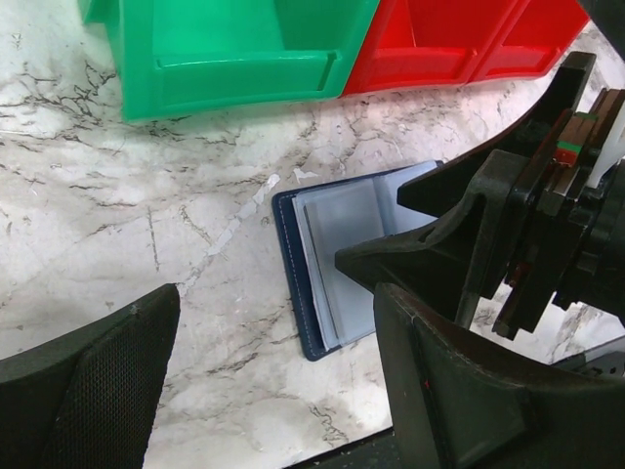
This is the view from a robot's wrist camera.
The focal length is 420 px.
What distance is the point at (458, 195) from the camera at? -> 249 mm
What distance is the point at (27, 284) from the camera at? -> 176 mm
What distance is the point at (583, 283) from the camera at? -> 164 mm
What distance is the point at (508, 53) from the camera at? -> 320 mm
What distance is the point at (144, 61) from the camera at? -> 160 mm
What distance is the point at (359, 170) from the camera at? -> 289 mm
